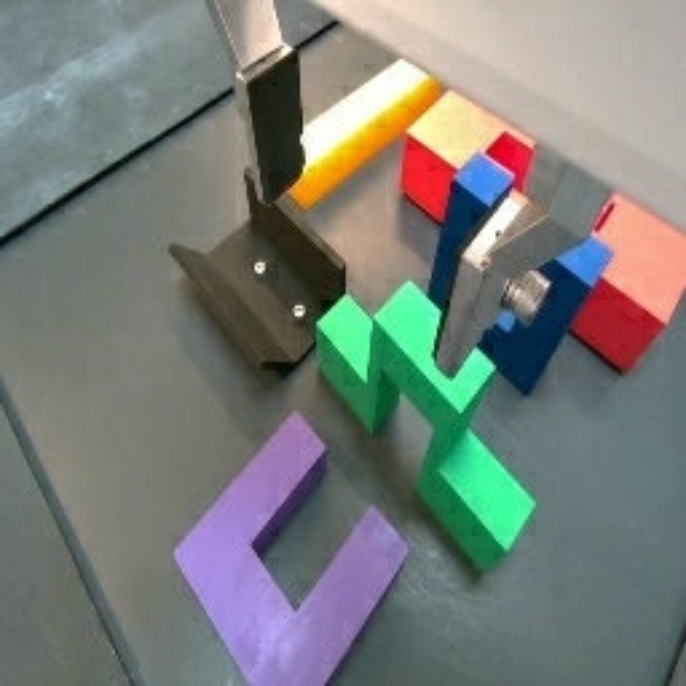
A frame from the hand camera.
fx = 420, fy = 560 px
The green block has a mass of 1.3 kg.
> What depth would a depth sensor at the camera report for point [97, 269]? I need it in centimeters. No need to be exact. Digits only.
38
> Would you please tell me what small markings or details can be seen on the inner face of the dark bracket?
Two small, shiny screw heads can be seen on it.
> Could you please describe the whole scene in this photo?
Several chunky, brightly coloured blocks in purple, green, blue, red and yellow-orange lie on a dark grey surface. A dark angled bracket sits among them, and the fingers of a gripper reach in from the top of the view.
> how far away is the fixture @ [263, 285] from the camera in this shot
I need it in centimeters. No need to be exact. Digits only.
36
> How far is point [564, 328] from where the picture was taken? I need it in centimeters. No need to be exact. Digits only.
27
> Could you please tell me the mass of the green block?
The green block has a mass of 1.3 kg.
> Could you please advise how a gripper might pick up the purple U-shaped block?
Close the gripper across one of its straight arms, with one finger in the open gap and the other on the outside.
